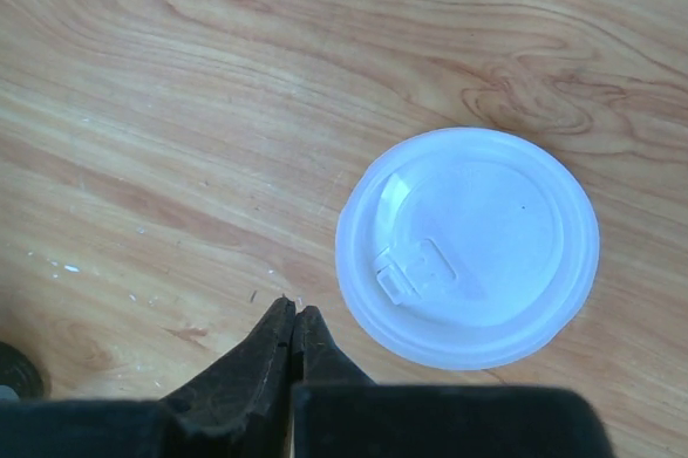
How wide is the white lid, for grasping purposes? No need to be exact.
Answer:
~96 millimetres.
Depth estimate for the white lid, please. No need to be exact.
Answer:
~192 millimetres.
